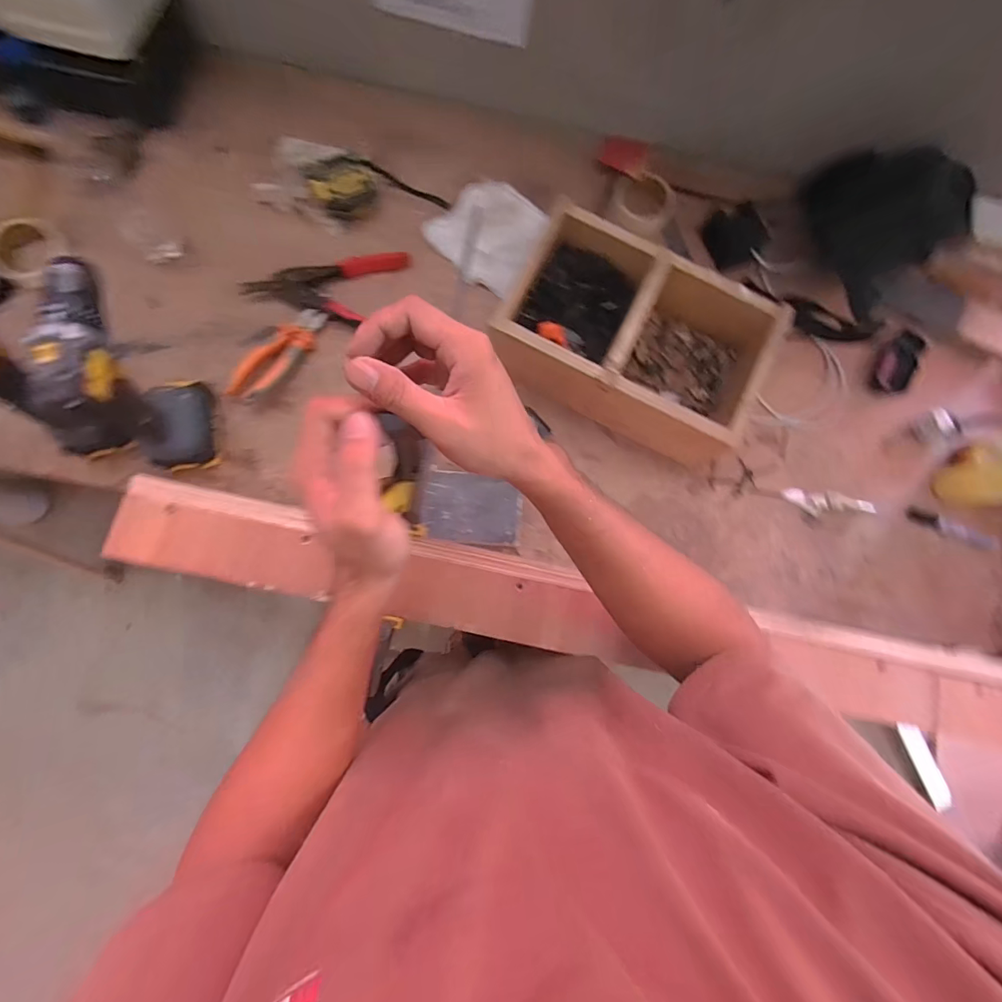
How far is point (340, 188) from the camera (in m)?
0.636
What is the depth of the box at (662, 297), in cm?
61.2
